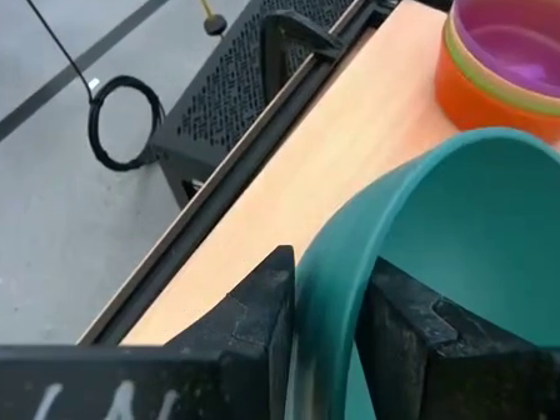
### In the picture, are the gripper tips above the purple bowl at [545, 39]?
No.

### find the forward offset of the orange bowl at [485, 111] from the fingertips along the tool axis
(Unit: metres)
About 0.164 m.

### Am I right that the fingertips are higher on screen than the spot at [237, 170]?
No.

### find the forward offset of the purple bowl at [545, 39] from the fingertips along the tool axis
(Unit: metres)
About 0.216 m.

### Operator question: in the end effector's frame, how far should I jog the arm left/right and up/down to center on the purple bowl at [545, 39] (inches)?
Right by 6.9 in and up by 2.6 in.

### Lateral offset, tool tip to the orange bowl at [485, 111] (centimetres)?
Right by 11.6 cm.

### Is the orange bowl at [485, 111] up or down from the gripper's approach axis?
Up.

